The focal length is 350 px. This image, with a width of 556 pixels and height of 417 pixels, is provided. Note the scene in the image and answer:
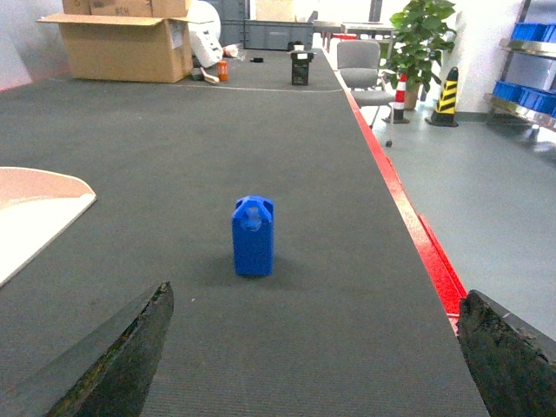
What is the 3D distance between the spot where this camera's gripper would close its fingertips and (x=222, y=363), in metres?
0.26

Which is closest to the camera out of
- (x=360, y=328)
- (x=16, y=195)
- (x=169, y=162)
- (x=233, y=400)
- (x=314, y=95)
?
(x=233, y=400)

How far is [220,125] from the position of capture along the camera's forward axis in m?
0.99

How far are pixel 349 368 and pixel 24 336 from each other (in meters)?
0.32

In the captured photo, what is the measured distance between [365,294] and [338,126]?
2.304ft

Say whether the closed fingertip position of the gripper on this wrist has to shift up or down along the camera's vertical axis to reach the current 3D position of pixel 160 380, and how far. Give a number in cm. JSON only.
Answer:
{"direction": "down", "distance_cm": 12.2}

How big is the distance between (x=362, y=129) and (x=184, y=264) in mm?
732

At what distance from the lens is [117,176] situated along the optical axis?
67.4cm

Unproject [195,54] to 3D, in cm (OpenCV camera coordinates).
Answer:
(-45.3, -83.9, 180.0)

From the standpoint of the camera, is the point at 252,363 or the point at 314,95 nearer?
the point at 252,363

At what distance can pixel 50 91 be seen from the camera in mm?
1294

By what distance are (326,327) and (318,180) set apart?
0.38 m

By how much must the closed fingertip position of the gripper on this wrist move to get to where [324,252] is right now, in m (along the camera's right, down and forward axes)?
(0.047, 0.027, 0.373)

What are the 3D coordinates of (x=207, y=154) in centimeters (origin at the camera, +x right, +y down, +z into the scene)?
(-17.4, -14.2, 80.0)

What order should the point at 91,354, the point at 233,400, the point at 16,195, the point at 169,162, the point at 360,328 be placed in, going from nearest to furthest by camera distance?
the point at 91,354 < the point at 233,400 < the point at 360,328 < the point at 16,195 < the point at 169,162

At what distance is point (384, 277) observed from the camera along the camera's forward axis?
431 millimetres

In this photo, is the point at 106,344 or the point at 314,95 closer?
the point at 106,344

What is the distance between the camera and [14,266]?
0.42 meters

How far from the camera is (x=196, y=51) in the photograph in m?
1.80

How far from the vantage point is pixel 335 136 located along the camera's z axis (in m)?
0.94

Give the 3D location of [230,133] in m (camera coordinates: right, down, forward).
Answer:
(-0.141, -0.221, 0.933)

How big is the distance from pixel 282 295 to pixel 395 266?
15.8 cm

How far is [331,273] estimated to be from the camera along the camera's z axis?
437 mm

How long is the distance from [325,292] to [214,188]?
0.33m

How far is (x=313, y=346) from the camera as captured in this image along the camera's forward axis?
0.34 m

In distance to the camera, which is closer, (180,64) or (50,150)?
(50,150)

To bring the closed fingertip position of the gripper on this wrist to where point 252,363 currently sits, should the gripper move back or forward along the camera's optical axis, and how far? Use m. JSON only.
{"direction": "forward", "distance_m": 0.221}
